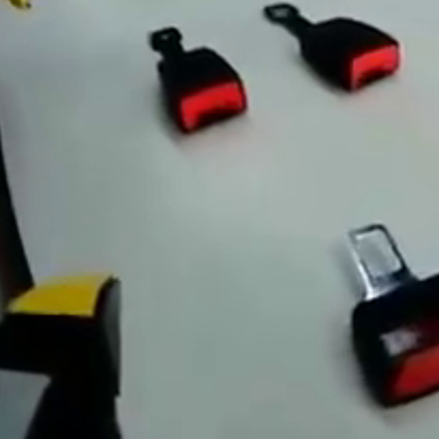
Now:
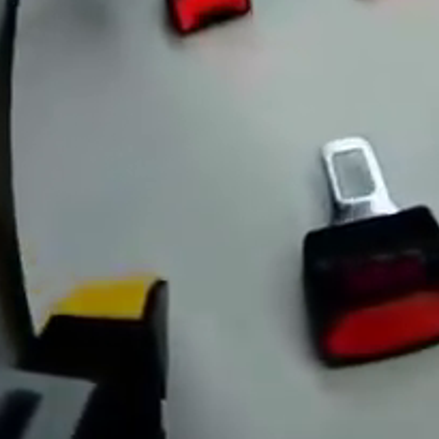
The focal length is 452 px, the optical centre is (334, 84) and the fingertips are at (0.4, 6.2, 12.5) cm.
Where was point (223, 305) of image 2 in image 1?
[284, 370]
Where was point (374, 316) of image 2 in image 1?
[419, 360]
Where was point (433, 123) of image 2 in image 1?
[427, 206]
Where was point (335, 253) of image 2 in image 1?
[382, 316]
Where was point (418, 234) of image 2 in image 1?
out of view
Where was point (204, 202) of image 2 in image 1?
[243, 287]
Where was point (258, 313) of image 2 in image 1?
[316, 374]
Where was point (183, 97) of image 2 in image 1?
[197, 194]
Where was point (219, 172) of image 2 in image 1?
[251, 260]
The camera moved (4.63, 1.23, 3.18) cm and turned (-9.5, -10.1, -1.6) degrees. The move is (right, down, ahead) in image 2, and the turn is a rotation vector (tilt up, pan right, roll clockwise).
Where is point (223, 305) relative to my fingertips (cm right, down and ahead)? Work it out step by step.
Same point in image 1: (284, 370)
Lens distortion: significant, but it mostly cancels in the depth
Corrected for the turn = (284, 370) rotated by (9.5, 10.1, 1.6) degrees = (359, 273)
Parallax in x = 359 - 223 = 136 px
Pixels from centre = 359 - 334 = 25 px
Depth = (focal length * move right - pixels from centre * move ahead) / parallax = (452 * 4.63 - 25 * 3.18) / 136 = (2092.76 - 79.5) / 136 = 2013.26 / 136 = 14.8 cm
Right of the camera ≈ -4.0 cm
Down from the camera ≈ 8.1 cm
Offset = (right, down, depth) - fingertips = (-4.0, 8.1, 14.8) - (0.4, 6.2, 12.5) = (-4.4, 1.9, 2.3) cm
If I closed now, would that point be between the fingertips? no
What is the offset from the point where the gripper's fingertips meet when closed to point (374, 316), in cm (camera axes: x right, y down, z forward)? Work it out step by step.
Same point in image 1: (419, 360)
Lens distortion: too large to triangulate
Depth ≈ 12.0 cm
Right of the camera ≈ 1.2 cm
Down from the camera ≈ 6.8 cm
Offset = (right, down, depth) - fingertips = (1.2, 6.8, 12.0) - (0.4, 6.2, 12.5) = (0.8, 0.6, -0.5) cm
If I closed now, would that point be between the fingertips? yes
